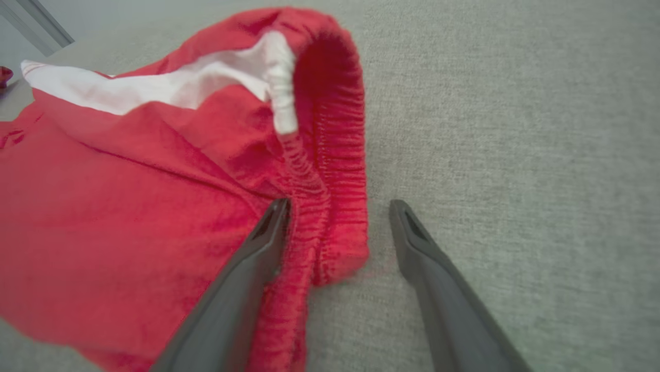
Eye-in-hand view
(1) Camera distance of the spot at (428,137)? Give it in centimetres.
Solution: Around 11 centimetres
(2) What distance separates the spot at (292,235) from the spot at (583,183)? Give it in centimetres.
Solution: Around 11 centimetres
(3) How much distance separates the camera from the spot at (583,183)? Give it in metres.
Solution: Around 0.09 metres
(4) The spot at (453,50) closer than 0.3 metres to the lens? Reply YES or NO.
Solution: YES
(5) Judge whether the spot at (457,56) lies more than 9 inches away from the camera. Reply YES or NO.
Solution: NO
